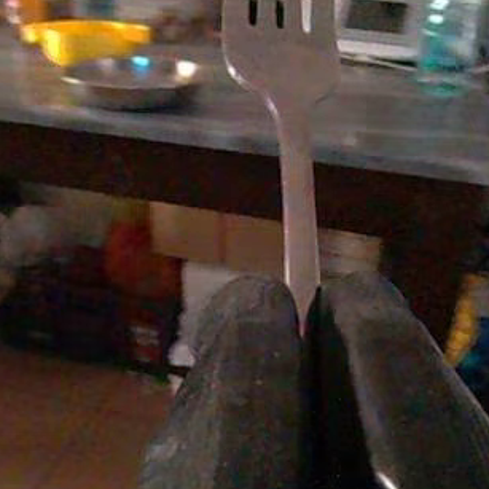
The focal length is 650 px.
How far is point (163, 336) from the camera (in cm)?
135.1
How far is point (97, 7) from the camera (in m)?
1.08
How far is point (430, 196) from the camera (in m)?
0.58
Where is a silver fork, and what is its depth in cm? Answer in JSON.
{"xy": [287, 64], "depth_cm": 13.2}
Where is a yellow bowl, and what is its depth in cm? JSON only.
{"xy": [70, 43], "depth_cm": 73.6}
